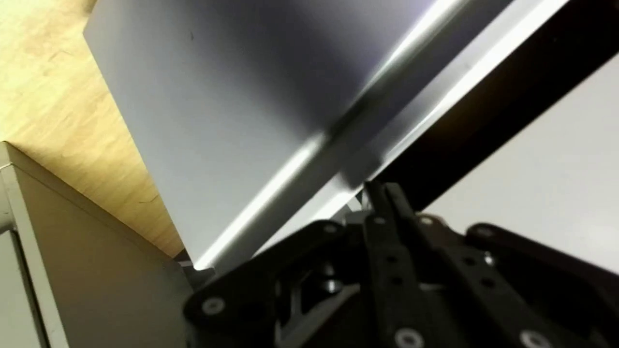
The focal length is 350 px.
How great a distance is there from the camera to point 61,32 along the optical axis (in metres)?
0.37

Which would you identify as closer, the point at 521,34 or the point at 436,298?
the point at 436,298

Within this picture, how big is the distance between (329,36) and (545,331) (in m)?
0.15

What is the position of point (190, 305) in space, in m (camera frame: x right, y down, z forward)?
(-0.032, 0.035, 0.094)

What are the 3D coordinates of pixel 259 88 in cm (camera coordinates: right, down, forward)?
(-3.1, -5.0, 20.6)

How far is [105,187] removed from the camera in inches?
23.50

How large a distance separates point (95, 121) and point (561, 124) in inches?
21.55

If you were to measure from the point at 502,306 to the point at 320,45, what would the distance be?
14.1cm

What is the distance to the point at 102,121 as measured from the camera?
0.49m

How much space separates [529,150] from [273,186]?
272 mm

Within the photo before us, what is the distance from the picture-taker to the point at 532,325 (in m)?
0.08

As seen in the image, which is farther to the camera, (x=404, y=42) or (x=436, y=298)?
(x=404, y=42)

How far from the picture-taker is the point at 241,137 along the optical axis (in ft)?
0.72

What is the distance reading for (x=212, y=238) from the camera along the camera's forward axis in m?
0.24

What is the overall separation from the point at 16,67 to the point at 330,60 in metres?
0.38

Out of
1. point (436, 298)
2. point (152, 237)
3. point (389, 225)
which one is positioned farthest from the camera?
point (152, 237)

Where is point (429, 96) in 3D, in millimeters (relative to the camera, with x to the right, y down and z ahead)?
(51, -34, 154)

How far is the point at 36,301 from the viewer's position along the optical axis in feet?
1.28

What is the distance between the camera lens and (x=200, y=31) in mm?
234

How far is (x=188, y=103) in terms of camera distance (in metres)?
0.25

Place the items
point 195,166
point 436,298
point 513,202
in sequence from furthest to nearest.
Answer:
point 513,202, point 195,166, point 436,298

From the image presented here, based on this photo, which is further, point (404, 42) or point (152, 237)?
point (152, 237)

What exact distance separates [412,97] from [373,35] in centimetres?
3.5
